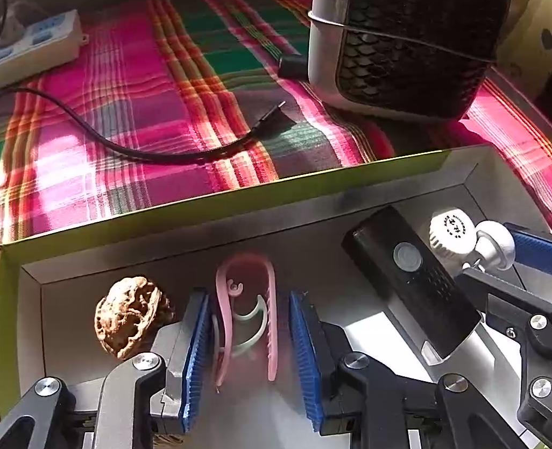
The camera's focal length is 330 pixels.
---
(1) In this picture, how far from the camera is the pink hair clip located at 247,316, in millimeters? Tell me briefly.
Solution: About 113 millimeters from the camera.
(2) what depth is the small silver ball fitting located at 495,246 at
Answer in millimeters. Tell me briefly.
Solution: Somewhere near 131 millimeters.
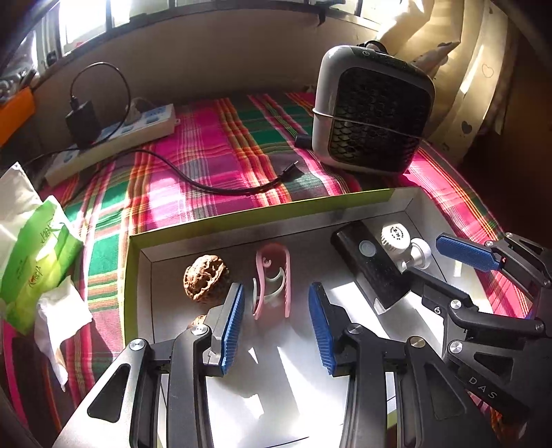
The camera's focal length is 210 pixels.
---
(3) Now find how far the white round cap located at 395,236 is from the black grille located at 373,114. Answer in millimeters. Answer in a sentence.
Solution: My estimate is 109 millimeters.
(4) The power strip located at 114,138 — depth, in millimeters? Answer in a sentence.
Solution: Its depth is about 217 millimeters.
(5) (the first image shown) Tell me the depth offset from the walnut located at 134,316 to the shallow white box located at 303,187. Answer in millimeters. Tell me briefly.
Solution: About 31 millimeters further away.
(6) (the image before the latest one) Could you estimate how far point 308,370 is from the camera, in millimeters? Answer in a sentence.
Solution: It's 84 millimeters away.
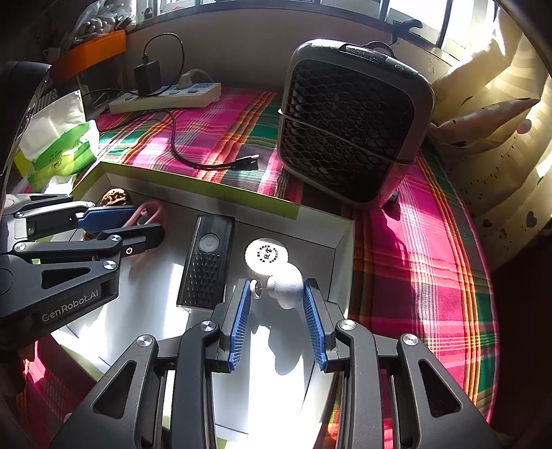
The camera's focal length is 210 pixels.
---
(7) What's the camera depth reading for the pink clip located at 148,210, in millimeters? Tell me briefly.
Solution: Around 145 millimeters.
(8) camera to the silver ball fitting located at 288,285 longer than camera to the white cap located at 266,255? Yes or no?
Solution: no
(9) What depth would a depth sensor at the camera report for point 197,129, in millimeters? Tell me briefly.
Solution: About 249 millimeters from the camera.
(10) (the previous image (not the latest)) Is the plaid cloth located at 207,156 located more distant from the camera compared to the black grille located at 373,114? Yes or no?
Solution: yes
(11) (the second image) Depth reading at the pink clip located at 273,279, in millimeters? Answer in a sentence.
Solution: That's 128 millimeters.
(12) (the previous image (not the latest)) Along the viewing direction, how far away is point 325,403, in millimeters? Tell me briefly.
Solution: Approximately 96 millimeters.
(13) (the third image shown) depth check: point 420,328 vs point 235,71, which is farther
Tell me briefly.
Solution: Probably point 235,71.
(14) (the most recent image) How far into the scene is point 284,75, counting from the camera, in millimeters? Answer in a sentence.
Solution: It's roughly 367 millimeters from the lens.
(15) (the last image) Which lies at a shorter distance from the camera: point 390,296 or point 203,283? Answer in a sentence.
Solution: Point 203,283 sits closer.
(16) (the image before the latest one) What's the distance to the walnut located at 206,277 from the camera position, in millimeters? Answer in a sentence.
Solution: I'd estimate 112 millimeters.
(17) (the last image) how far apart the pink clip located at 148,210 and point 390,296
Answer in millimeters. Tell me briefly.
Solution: Around 197 millimeters, point to point.
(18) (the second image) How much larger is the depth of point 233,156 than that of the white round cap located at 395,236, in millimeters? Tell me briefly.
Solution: About 76 millimeters further away.
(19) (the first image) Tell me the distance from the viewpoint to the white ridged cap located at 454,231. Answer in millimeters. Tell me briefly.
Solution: Looks like 137 millimeters.
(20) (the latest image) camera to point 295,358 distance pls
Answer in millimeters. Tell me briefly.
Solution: Roughly 111 millimeters.
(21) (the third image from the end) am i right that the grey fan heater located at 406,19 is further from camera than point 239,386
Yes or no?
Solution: yes
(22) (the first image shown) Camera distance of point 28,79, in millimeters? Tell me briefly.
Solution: 202 millimeters from the camera.
